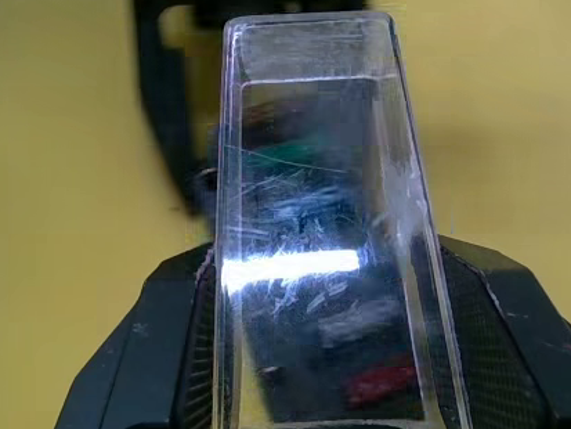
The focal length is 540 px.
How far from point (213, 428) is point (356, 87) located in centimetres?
7.5

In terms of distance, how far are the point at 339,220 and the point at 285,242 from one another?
0.037ft

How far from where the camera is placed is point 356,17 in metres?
0.114

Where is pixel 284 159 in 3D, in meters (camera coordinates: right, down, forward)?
(0.000, -0.011, 0.109)

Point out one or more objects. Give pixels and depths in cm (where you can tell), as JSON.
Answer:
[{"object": "red fuse", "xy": [385, 379], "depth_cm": 8.5}, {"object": "clear cover", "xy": [322, 240]}]

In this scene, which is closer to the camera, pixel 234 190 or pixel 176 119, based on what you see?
pixel 234 190

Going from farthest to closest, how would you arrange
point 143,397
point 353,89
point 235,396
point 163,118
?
point 163,118 > point 353,89 > point 235,396 > point 143,397

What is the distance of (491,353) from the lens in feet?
0.230

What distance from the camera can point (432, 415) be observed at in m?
0.081

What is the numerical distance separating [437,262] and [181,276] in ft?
0.133

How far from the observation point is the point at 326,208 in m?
0.102

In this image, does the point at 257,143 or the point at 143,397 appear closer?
the point at 143,397

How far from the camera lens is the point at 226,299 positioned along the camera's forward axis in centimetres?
8.7

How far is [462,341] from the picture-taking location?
3.16 inches

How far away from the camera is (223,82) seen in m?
0.115

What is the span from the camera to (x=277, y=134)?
11.2 cm

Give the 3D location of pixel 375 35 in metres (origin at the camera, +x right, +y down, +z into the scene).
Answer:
(0.019, -0.038, 0.115)
